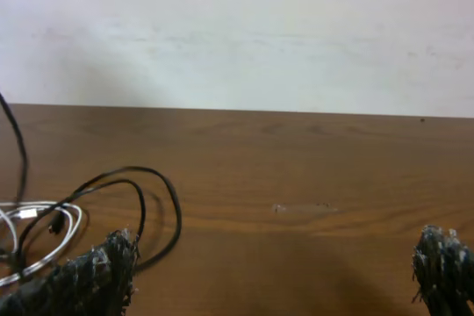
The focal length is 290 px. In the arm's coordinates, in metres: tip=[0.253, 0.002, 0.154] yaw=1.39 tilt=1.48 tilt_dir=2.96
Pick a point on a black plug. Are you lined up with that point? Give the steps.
Black plug: pixel (57, 222)
Spot straight below the gripper: below the picture
Error right in the picture ≈ -0.239 m
Error up in the picture ≈ 0.176 m
Picture right, in the arm's axes = (cos(yaw), sin(yaw)) = (cos(1.39), sin(1.39)) = (0.180, 0.984)
Picture up, in the arm's axes = (-sin(yaw), cos(yaw)) = (-0.984, 0.180)
Move = error right · picture right + error up · picture up = -0.239 · (0.180, 0.984) + 0.176 · (-0.984, 0.180) = (-0.216, -0.203) m
Target = tip + move = (0.253, 0.002) + (-0.216, -0.203) = (0.037, -0.201) m
Length of the move = √((-0.216)² + (-0.203)²) = 0.296 m
Lined up (within 0.02 m)? 0.296 ≥ 0.02, so no
